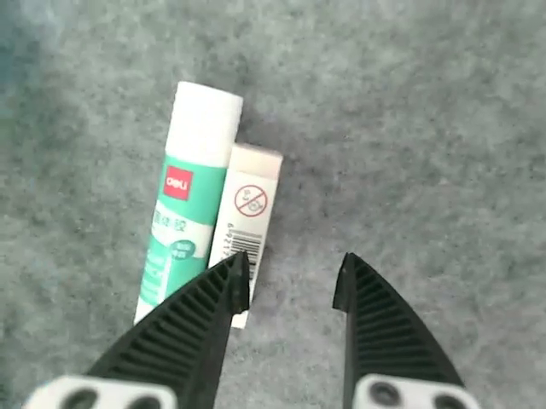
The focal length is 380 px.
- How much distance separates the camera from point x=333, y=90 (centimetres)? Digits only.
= 13.4
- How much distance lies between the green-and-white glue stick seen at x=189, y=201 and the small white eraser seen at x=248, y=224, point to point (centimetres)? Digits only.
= 2.1
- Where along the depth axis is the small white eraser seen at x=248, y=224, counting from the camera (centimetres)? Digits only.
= 13.0
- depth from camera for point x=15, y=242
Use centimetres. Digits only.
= 14.4
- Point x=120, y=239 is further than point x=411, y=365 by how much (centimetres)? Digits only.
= 5.9
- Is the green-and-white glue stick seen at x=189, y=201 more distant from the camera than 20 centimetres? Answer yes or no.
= No
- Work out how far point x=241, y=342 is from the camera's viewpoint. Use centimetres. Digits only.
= 15.1
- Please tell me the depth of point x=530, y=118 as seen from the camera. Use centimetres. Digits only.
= 13.4
